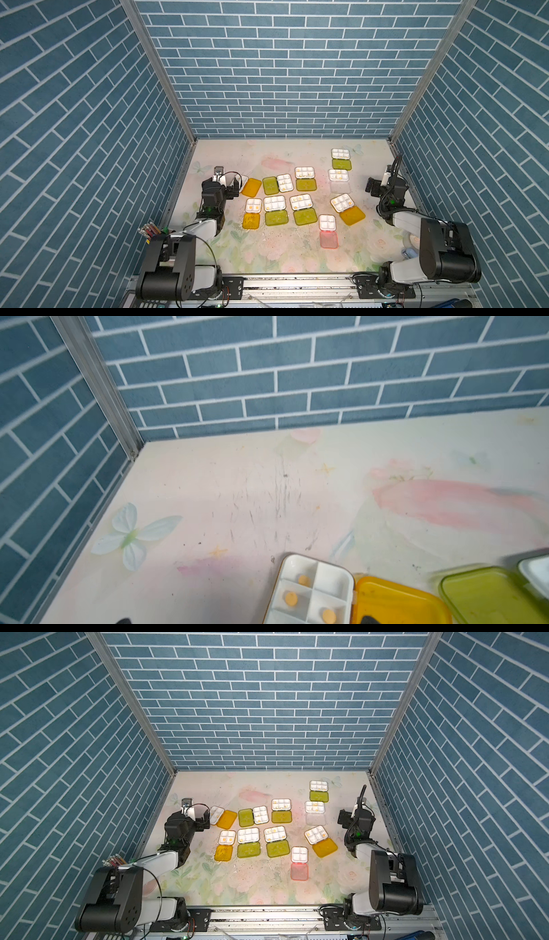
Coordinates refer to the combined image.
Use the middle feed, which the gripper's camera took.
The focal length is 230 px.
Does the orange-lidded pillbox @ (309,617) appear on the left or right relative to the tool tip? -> right
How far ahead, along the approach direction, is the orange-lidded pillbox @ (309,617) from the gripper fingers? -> 7.1 cm
